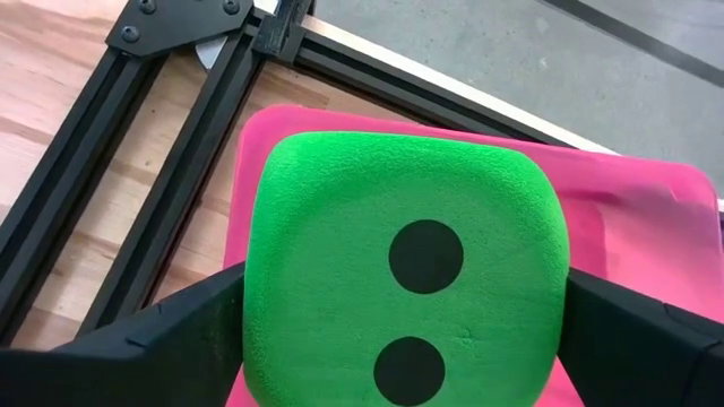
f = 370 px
<question>As seen in the photo, which lies farther from the camera: the point at column 577, row 35 or the point at column 226, row 111?</question>
<answer>The point at column 577, row 35.</answer>
<question>what depth is the point at column 264, row 207 at
A rough figure will do.</question>
<answer>0.08 meters.</answer>
<question>Tell me: the point at column 437, row 275 or the point at column 140, row 340, which is nearer the camera?</question>
<answer>The point at column 140, row 340.</answer>
<question>need distance the point at column 437, row 275 to the point at column 140, row 340
A rough figure will do.</question>
<answer>0.06 meters.</answer>
